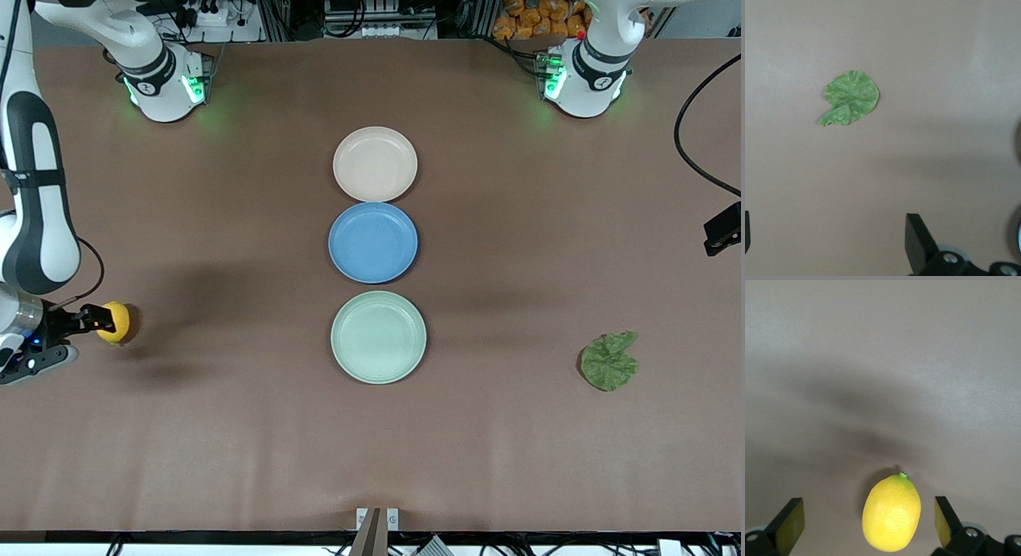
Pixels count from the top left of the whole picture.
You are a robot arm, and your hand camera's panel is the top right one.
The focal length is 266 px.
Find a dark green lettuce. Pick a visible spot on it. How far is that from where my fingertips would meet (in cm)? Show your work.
Where the fingertips would meet: pixel (828, 226), depth ≈ 16.4 cm
Dark green lettuce: pixel (853, 97), depth ≈ 58.1 cm
Ahead = object depth - fingertip depth = 58.1 - 16.4 = 41.7 cm
Right of the fingertips ≈ 2.9 cm
Down from the fingertips ≈ -12.3 cm
Distance = √(ahead² + right² + down²) = √(41.7² + 2.9² + (-12.3)²) = 43.6 cm
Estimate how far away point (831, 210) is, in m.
0.616
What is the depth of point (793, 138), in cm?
60.2
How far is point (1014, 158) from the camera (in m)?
0.584
